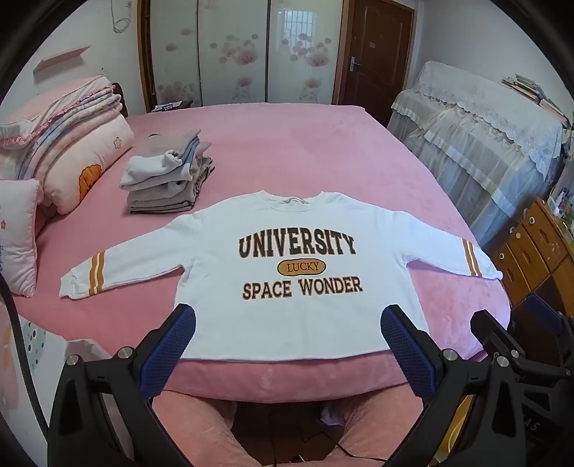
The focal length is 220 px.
### For the surface at (285, 413) and the surface at (348, 327), which is farther from the camera?
The surface at (285, 413)

### Which of the surface at (169, 106) and the surface at (324, 430) is at the front, depth-wise?
The surface at (324, 430)

### Find the real distance, not the image one, between the surface at (324, 430) and the surface at (172, 210). (Unit: centimeters)
91.0 cm

### Is the surface at (129, 320) less than 10 cm away from where the picture was taken? Write 1 for yes and 0 for no.
0

### How far off is the surface at (452, 170) from whoever took this picture (centimeters)?
106.7 cm

### how far away is the surface at (172, 210) from the camera in this shot
(Unit: centimeters)
57.3 cm

### For the log: distance between the surface at (285, 413) and the surface at (129, 320) (centimeters)?
63.4 cm

